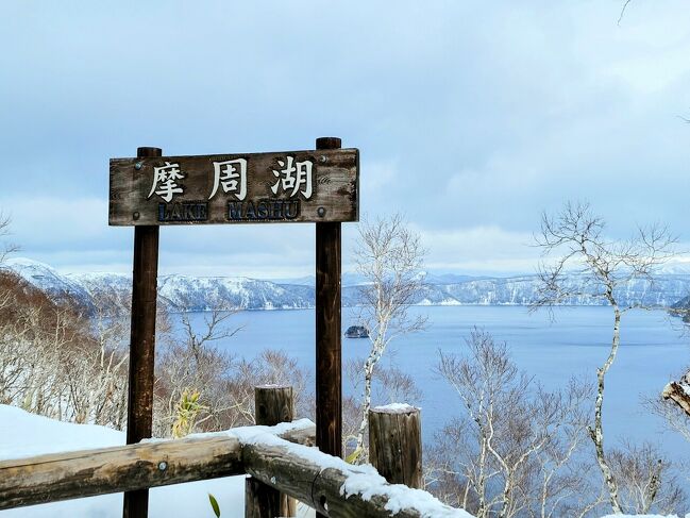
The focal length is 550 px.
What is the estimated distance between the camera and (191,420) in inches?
214

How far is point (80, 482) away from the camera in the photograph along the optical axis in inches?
93.9

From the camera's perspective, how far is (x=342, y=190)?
2.86 metres

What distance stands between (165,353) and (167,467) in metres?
32.5

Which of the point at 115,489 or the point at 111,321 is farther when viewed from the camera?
the point at 111,321

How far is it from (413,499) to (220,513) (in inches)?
68.3

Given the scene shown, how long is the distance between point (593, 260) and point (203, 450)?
1462cm

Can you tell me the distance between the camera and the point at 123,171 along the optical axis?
329cm

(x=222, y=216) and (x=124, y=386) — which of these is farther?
(x=124, y=386)

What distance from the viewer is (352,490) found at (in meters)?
1.88

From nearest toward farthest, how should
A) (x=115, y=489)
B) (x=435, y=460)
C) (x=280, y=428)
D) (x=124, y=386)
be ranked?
1. (x=115, y=489)
2. (x=280, y=428)
3. (x=124, y=386)
4. (x=435, y=460)

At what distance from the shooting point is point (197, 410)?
4.96 m

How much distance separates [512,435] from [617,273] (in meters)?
10.6

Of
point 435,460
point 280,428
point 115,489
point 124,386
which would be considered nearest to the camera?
point 115,489

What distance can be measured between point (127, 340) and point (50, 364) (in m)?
5.92

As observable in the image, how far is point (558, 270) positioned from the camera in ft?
49.5

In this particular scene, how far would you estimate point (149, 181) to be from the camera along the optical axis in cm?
323

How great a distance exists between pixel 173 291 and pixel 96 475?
56.7 metres

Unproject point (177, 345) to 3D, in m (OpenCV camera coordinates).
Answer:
(-9.18, 4.70, 30.04)

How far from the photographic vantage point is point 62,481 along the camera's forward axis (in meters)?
2.35

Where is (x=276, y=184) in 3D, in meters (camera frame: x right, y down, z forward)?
(-0.37, -0.40, 2.98)

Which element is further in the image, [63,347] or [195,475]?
[63,347]

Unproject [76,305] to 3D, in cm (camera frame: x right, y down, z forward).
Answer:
(-1557, 270, 3184)
